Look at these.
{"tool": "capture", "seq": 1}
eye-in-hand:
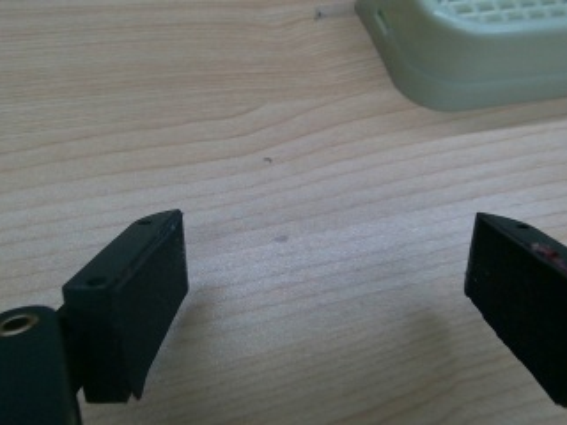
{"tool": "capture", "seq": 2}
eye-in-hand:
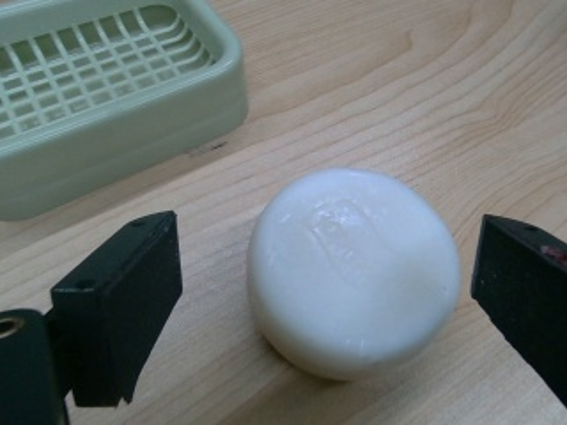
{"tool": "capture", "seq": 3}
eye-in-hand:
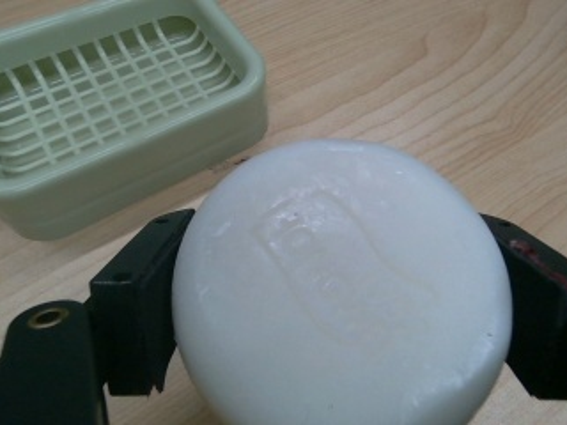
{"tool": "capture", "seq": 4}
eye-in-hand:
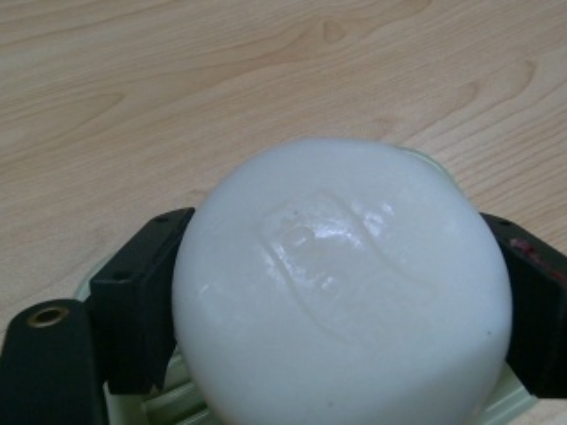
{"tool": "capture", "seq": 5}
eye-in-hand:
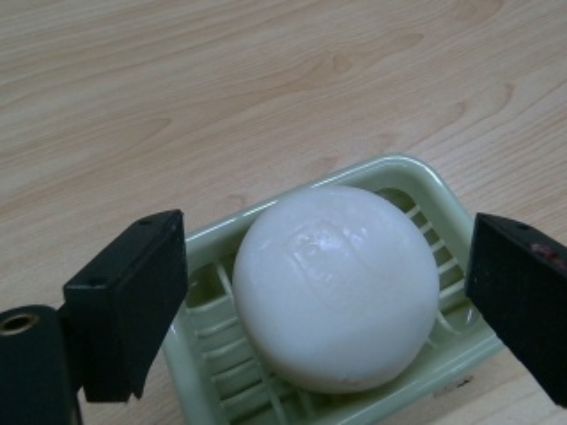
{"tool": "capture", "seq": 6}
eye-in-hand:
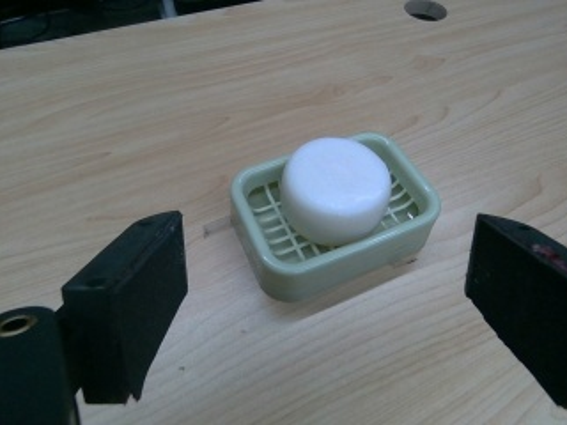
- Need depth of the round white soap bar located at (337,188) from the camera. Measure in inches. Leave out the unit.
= 8.7
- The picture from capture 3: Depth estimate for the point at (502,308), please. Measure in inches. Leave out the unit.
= 2.7
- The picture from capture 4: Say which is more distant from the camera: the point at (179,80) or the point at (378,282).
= point at (179,80)
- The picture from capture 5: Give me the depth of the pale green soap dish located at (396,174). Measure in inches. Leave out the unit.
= 6.3
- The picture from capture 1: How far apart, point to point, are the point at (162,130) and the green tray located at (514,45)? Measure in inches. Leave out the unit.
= 4.9
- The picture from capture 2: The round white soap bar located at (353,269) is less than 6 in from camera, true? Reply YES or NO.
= YES
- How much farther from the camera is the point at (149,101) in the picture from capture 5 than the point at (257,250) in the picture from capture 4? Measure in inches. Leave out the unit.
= 5.6
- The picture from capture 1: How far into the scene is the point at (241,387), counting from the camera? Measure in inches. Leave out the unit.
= 3.9
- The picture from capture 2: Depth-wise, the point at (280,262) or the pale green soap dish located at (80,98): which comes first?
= point at (280,262)
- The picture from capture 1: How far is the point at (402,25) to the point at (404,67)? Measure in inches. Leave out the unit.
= 0.6
